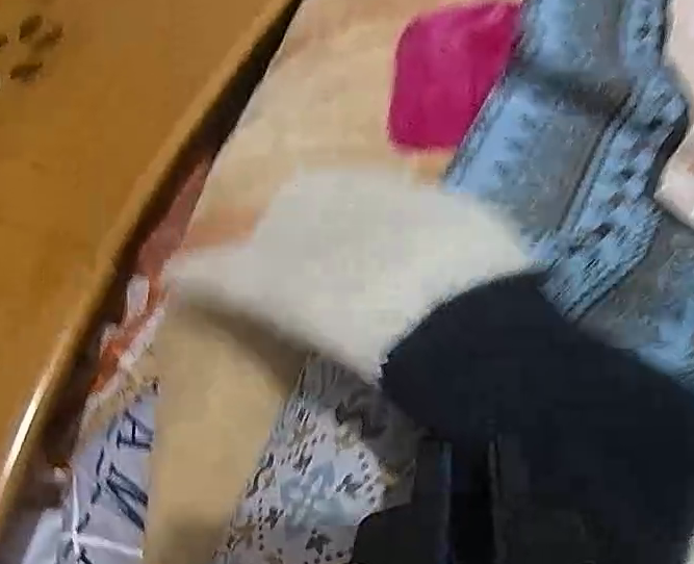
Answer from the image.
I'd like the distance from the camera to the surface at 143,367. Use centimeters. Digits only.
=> 28.6
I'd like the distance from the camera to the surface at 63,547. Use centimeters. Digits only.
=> 24.5
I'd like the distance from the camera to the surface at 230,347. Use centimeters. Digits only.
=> 22.5
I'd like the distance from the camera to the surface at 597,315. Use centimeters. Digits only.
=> 22.4
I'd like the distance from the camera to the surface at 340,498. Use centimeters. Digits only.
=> 16.3
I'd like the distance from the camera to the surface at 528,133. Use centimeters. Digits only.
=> 26.7
